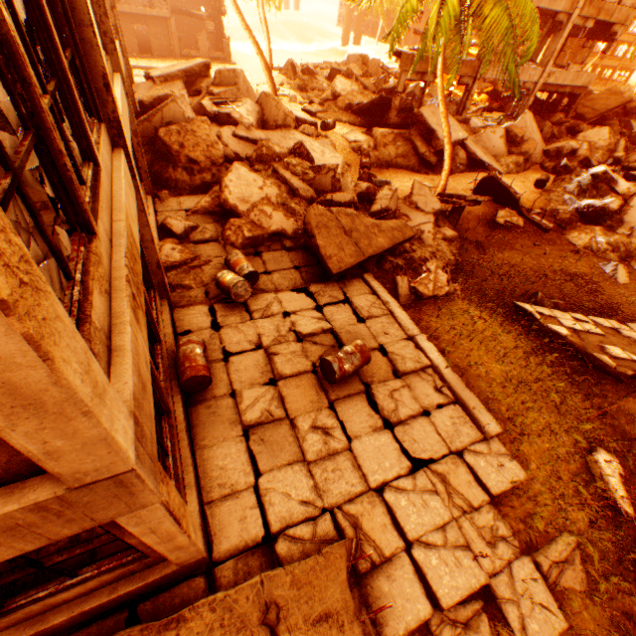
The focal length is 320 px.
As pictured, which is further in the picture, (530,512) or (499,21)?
(499,21)

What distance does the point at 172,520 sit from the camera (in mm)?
2662

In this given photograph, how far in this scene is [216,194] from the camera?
10.5 metres

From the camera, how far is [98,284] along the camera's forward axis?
2.36 meters

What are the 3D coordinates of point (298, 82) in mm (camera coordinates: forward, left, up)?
(23312, 1421, 17229)

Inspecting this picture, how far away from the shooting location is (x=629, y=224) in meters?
13.5

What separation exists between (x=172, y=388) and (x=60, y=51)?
447 cm

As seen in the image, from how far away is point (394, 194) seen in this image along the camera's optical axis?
11031mm

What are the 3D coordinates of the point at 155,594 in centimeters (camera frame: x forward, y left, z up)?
(398, 203, -346)

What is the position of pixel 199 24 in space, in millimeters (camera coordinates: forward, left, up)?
(35375, 13210, 32667)

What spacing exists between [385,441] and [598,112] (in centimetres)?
3035

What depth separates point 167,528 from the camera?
2752 mm

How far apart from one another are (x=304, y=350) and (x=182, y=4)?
45177mm

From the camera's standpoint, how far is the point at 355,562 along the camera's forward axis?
4.42 meters

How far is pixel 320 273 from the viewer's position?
9.04 meters

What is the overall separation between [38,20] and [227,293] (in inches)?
202

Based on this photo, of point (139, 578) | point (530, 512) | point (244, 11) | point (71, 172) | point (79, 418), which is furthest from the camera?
point (244, 11)

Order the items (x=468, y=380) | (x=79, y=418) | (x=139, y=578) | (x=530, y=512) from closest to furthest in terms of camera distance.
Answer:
(x=79, y=418) < (x=139, y=578) < (x=530, y=512) < (x=468, y=380)

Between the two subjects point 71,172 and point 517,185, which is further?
point 517,185

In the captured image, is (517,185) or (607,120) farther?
(607,120)

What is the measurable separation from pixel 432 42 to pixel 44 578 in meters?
14.3

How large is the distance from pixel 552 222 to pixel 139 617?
60.0 ft

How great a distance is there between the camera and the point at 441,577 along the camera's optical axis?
442 cm
